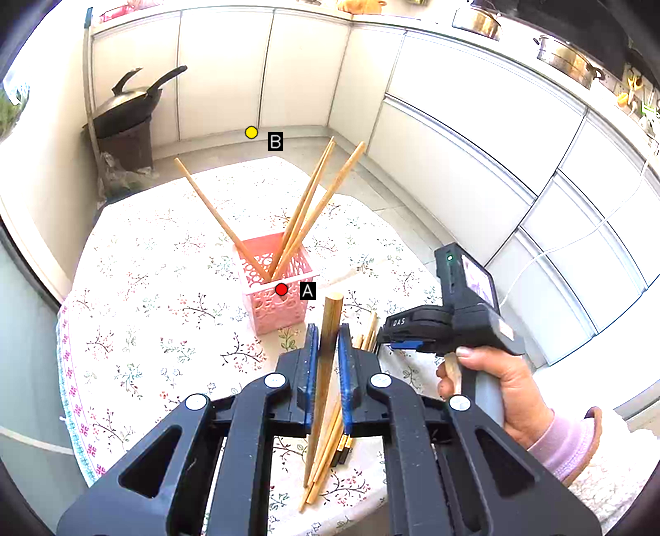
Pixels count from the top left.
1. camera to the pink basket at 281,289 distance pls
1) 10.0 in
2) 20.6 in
1
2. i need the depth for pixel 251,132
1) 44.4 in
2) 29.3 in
1
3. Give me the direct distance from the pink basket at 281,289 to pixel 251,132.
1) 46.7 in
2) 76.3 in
1
